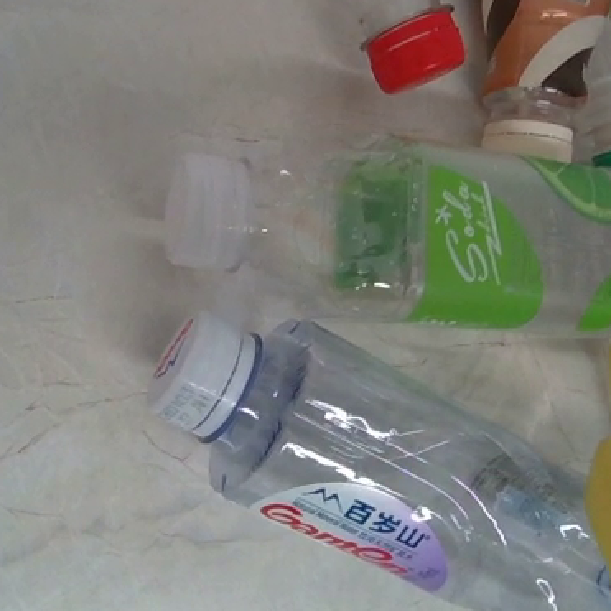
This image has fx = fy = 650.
<question>For alignment with the purple label @ [409, 545], is a rightward move of the end effector required? Return a boolean.</question>
<answer>True</answer>
<question>Which way must you shift to be aligned with the green label @ [481, 242]: left or right?</question>
<answer>right</answer>
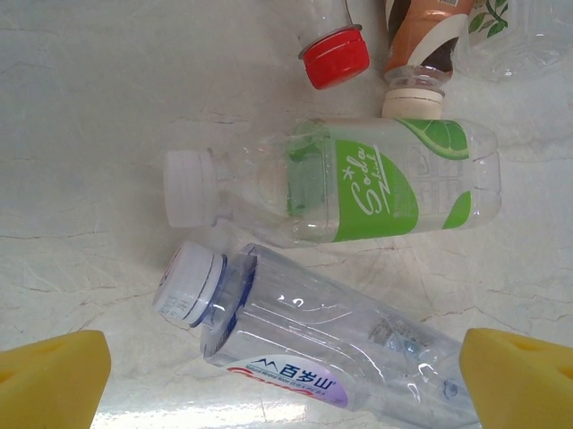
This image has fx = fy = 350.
<question>For alignment with the red-capped bottle @ [336, 58], is a rightward move of the end effector required? Return a boolean.</question>
<answer>True</answer>
<question>Which way must you shift to be aligned with the green-labelled bottle @ [376, 183]: left or right?</question>
<answer>right</answer>
